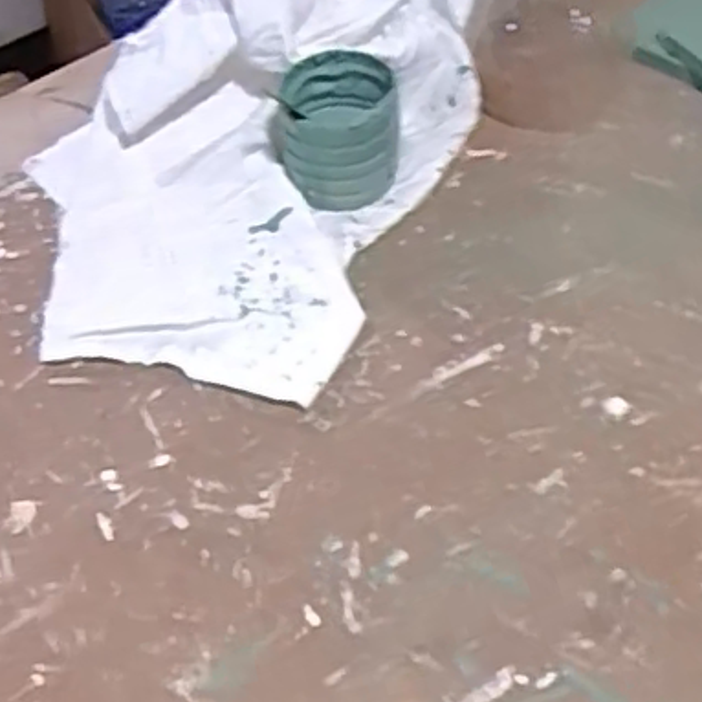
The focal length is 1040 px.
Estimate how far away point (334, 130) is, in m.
0.542
